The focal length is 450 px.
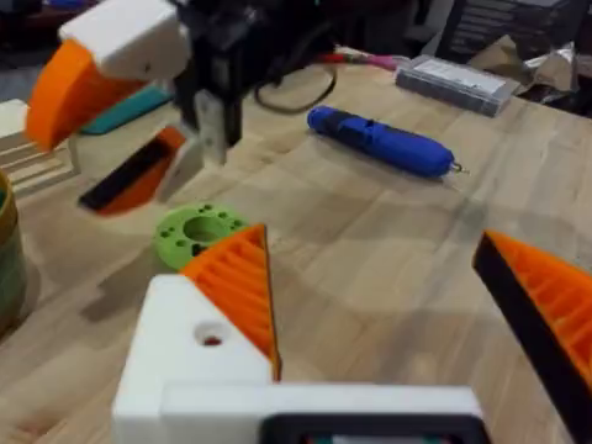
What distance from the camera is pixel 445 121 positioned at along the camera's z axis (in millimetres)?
747

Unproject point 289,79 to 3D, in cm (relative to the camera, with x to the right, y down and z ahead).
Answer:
(-1.3, -25.8, 81.6)

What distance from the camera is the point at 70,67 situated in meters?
0.215

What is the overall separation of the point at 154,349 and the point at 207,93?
8.45 inches

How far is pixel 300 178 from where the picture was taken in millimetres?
547

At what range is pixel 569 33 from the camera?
1410 millimetres

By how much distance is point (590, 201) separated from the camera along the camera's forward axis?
23.50 inches

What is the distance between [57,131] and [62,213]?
0.802 ft

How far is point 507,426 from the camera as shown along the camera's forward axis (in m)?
0.321

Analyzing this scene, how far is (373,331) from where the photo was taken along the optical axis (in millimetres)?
372

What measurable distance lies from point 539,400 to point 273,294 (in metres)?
0.217

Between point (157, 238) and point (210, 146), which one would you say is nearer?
point (210, 146)

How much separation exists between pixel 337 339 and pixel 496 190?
1.136ft

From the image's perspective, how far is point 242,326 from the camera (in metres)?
0.114

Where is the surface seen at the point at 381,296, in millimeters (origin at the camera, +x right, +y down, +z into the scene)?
(76, 67, 405)

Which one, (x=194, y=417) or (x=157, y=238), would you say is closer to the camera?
(x=194, y=417)

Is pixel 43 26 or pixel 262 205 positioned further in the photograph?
pixel 43 26

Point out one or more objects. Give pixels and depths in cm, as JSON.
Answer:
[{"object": "green disc", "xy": [201, 232], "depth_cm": 43.3}, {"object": "screwdriver", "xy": [379, 137], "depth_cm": 58.8}]
